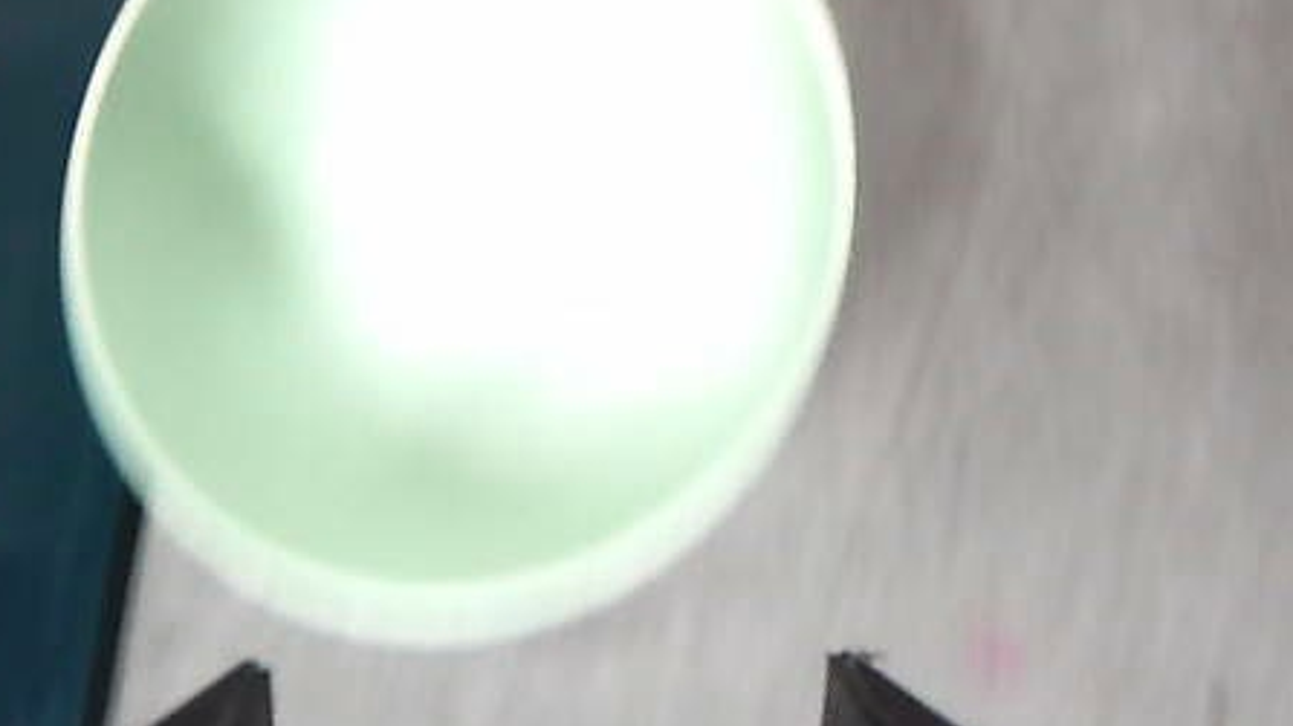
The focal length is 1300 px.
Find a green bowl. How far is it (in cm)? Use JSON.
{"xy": [455, 224], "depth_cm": 27.3}
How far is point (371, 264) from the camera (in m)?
0.277
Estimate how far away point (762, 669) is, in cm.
24.8
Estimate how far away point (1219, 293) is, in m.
0.232
